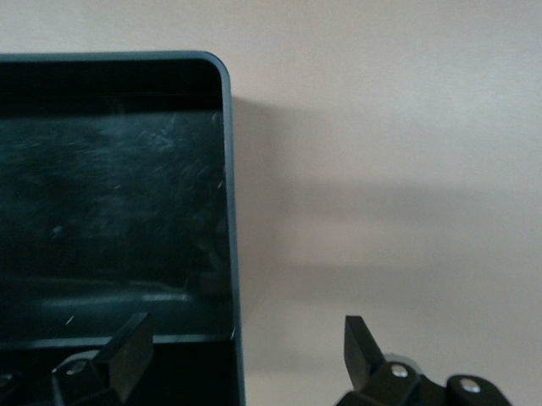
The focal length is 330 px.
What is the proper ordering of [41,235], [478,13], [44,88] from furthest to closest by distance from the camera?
[41,235] > [478,13] > [44,88]

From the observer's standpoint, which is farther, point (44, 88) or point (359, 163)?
point (359, 163)

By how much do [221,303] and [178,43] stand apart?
216 mm

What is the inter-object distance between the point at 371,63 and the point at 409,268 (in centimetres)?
17.8

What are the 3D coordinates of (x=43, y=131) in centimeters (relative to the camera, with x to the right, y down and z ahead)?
(-17.9, -5.7, 25.3)

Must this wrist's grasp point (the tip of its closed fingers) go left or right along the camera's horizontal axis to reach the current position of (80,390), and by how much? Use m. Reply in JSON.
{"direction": "left", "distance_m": 0.046}

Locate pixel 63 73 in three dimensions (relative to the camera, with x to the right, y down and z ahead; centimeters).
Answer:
(-11.3, -7.1, 17.5)

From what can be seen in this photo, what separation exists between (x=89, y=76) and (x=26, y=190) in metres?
0.138

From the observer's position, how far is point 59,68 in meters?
0.162

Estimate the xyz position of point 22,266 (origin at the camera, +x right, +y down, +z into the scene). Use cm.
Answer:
(-21.4, 5.3, 27.7)

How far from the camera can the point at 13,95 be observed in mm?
237

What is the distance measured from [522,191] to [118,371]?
326mm

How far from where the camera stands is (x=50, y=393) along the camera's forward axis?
0.095m

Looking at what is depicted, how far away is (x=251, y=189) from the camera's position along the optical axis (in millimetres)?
271

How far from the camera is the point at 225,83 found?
0.158 meters

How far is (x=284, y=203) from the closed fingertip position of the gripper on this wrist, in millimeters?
128

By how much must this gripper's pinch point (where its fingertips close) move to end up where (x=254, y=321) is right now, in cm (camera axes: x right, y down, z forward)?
(-0.6, 4.8, 13.5)

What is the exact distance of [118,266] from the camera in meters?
0.280

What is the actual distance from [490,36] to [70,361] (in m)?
0.333

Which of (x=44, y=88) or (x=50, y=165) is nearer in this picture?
(x=44, y=88)

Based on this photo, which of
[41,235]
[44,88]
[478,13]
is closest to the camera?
[44,88]

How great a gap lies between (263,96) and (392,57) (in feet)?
0.342

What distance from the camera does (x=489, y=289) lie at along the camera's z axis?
302 millimetres

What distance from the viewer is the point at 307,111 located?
0.259 meters

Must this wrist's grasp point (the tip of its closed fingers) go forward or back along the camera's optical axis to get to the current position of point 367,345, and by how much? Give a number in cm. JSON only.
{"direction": "back", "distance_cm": 4.4}

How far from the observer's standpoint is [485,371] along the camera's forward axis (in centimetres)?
32.2
